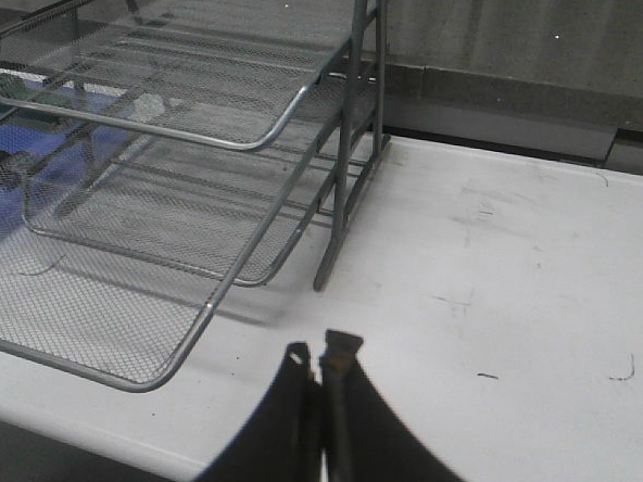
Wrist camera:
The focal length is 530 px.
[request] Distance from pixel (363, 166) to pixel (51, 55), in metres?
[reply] 0.309 metres
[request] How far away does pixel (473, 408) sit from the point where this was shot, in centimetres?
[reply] 37.3 centimetres
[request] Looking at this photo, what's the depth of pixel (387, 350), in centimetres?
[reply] 41.1 centimetres
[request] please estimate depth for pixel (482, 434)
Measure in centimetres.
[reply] 35.8 centimetres
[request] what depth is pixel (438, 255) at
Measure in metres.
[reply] 0.493 metres
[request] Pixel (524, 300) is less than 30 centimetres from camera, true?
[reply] no
